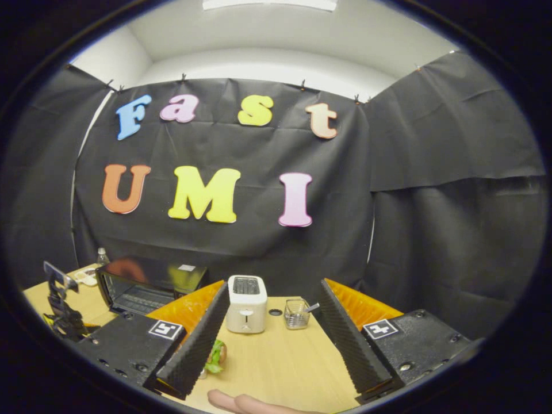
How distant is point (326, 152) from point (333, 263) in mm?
676

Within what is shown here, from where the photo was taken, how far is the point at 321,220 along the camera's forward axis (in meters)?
0.931

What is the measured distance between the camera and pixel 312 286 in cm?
89.1

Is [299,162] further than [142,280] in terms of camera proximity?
Yes

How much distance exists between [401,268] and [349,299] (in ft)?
2.637

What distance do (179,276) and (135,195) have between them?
24.56 inches

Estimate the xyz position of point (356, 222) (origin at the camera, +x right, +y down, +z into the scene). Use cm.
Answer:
(44.3, 9.3, 95.1)

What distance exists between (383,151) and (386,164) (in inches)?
3.52

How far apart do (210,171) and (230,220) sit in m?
0.298

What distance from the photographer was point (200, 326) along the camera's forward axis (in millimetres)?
73

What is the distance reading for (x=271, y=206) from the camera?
899 millimetres

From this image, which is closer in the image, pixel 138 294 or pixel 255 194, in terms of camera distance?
pixel 138 294

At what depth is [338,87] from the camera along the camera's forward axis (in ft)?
3.543

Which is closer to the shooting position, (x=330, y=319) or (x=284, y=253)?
(x=330, y=319)

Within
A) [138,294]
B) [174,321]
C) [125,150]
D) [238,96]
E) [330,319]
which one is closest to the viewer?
[174,321]

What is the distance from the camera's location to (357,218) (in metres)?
0.951

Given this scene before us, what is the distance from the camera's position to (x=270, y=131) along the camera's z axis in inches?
36.87

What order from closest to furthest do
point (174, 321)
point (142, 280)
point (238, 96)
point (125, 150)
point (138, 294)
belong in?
point (174, 321) → point (142, 280) → point (138, 294) → point (125, 150) → point (238, 96)

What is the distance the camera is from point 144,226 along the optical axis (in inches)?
30.63

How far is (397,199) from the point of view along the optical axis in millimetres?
755

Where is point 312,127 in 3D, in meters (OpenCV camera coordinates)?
(0.212, -0.512, 0.959)

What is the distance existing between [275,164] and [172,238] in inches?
26.49

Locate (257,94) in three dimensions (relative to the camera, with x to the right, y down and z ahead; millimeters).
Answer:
(-106, -797, 948)
